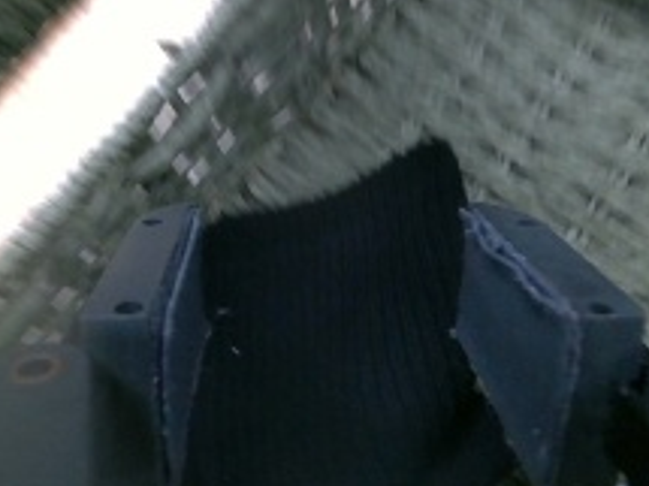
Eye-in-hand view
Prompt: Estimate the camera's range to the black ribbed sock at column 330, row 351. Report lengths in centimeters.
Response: 16.7 centimeters from the camera.

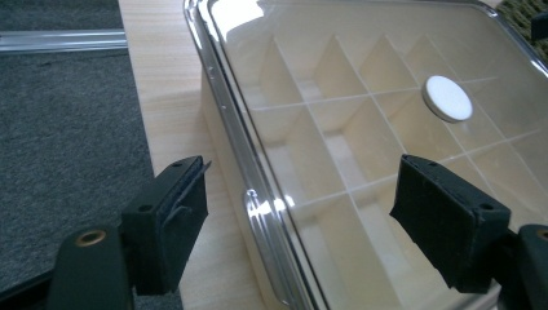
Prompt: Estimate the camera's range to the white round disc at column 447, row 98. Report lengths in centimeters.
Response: 17.9 centimeters from the camera.

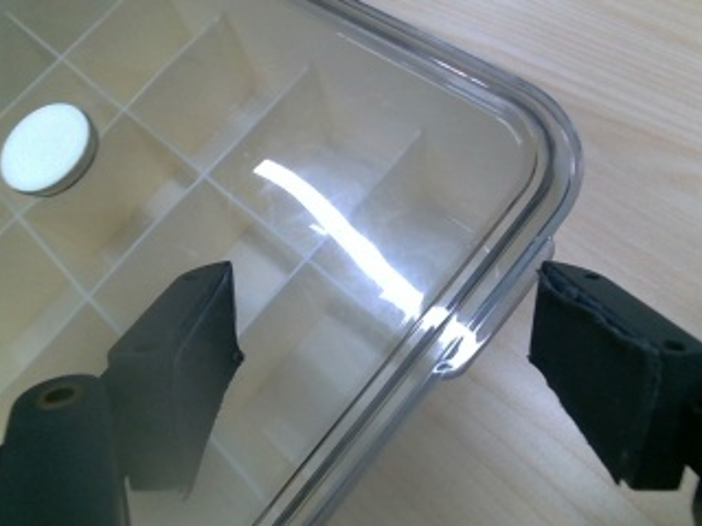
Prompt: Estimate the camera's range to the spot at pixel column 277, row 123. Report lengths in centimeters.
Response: 19.9 centimeters from the camera.

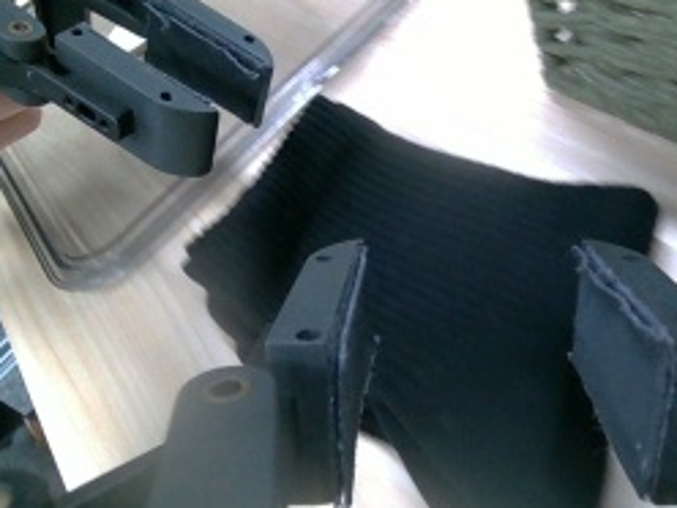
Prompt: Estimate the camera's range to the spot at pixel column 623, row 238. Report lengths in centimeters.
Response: 14.8 centimeters from the camera.

